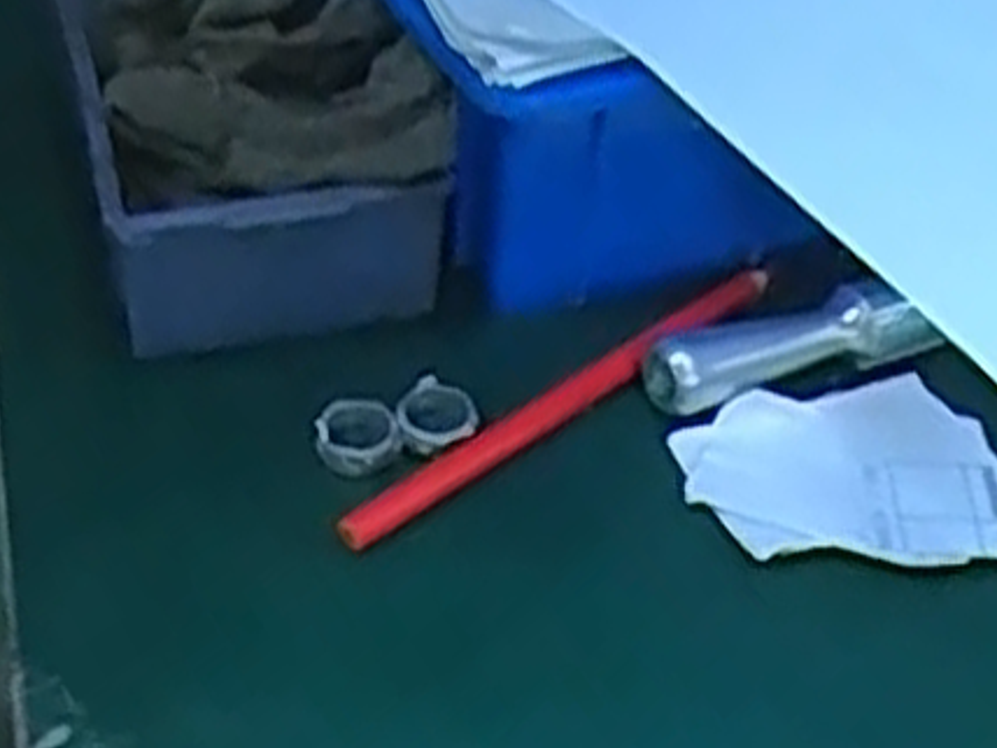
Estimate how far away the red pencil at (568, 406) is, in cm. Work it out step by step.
Edges: (343, 538), (767, 274)
Real size parallel to the image plane ≈ 13.4 cm
Apparent size = √((767 − 343)² + (538 − 274)²) = 499 px
Focal length ≈ 1670 px
Distance from the camera = focal length × real size / apparent size = 1670 × 13.4 / 499 = 44.8 cm
